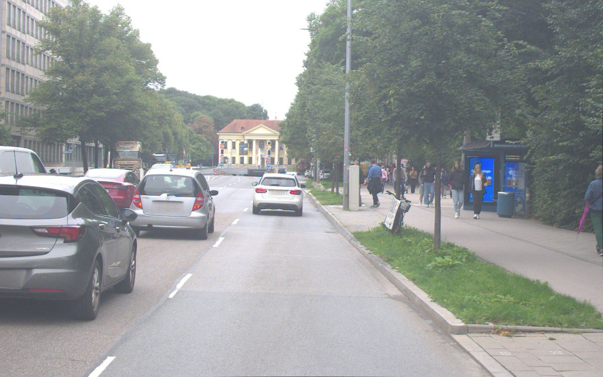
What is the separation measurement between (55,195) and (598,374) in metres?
5.13

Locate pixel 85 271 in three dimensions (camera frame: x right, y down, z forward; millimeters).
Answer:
(-1984, 800, 9987)

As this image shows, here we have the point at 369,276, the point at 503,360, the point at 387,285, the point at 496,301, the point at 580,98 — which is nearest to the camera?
the point at 503,360

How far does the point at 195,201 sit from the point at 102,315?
1206cm

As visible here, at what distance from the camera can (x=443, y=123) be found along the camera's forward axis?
61.1ft

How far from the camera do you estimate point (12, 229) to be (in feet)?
31.7

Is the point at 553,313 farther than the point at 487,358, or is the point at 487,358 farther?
the point at 553,313

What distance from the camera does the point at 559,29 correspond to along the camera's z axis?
34.2m

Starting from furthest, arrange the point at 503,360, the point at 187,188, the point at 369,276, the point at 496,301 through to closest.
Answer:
the point at 187,188
the point at 369,276
the point at 496,301
the point at 503,360

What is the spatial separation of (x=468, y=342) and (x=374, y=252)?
11.4 m

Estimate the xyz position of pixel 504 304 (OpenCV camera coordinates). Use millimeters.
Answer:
(2324, 1351, 12181)

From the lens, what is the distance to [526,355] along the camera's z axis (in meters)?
9.36

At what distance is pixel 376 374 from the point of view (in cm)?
852

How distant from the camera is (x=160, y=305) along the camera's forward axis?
12.4m

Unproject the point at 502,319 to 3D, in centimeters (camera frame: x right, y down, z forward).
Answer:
(205, 135, 1085)

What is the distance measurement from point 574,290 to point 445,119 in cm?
540

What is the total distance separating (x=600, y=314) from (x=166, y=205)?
43.4 ft

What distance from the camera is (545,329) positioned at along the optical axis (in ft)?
34.4

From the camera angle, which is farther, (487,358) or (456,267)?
(456,267)

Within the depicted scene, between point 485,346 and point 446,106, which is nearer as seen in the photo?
point 485,346

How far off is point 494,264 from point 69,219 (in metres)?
8.95

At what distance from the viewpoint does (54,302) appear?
31.8 feet

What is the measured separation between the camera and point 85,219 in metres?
10.2
